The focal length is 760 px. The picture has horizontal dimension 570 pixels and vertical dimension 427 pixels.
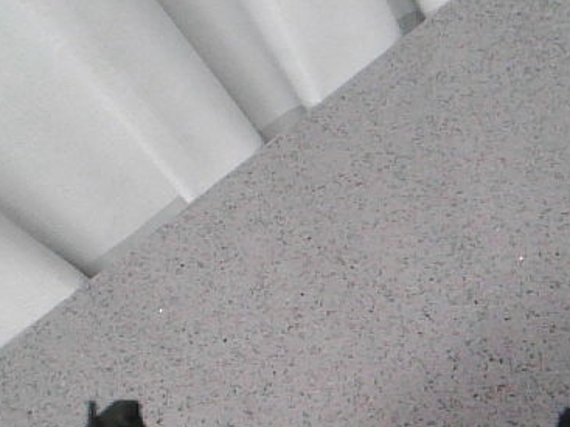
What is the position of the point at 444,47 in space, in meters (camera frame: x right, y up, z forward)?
(0.114, 0.119, 0.545)

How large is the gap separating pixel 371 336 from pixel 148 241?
0.606ft

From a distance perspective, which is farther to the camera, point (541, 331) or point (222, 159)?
point (222, 159)

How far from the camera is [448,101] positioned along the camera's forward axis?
520 millimetres

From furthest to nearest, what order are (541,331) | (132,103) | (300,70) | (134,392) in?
(300,70) > (134,392) > (132,103) > (541,331)

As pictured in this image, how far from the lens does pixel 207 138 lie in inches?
20.36

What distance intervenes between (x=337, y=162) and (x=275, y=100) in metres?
0.067

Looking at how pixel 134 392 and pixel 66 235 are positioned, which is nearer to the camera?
pixel 134 392

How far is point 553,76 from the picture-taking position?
50.1cm

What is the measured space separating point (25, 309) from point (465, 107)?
1.065 ft

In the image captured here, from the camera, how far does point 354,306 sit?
46.2 centimetres

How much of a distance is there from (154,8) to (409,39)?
20.4 cm

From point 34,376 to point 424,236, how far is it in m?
0.271

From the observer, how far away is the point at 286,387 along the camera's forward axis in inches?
17.72

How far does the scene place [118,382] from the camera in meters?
0.493

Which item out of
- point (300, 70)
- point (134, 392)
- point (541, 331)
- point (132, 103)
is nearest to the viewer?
point (541, 331)

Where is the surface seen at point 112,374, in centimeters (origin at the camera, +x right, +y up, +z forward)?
(-10.9, -10.3, 49.8)

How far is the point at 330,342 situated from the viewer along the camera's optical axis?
1.495 ft

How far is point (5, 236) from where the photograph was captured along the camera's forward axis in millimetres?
496

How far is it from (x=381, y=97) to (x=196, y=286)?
0.605 feet

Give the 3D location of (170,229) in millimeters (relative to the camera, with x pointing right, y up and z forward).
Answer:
(-80, -11, 546)

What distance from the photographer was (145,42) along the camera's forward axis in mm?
441

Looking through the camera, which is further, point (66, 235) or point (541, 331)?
point (66, 235)
